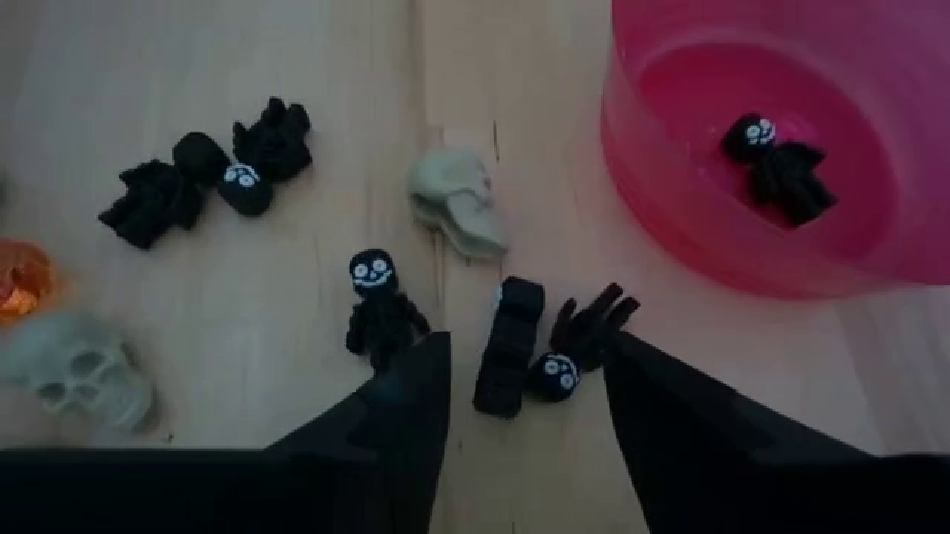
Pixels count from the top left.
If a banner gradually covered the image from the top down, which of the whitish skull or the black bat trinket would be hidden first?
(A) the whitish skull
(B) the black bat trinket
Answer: (A) the whitish skull
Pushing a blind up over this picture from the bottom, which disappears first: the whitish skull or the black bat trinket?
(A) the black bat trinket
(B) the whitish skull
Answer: (A) the black bat trinket
